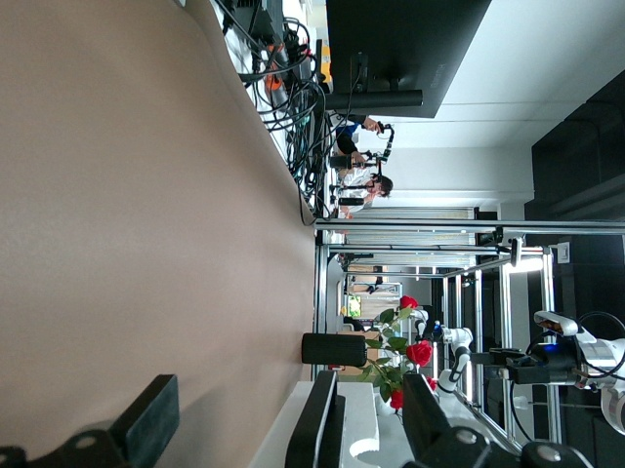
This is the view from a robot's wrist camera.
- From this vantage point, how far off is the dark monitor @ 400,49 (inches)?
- About 33.2 inches.
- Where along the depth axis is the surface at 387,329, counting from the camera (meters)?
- About 1.221 meters.
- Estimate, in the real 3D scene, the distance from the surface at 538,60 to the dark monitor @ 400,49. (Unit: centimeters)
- About 324.1 centimeters.
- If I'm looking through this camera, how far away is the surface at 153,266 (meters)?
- About 0.322 meters.
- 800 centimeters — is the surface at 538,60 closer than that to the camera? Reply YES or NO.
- YES.
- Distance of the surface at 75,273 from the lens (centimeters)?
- About 23.2 centimeters.
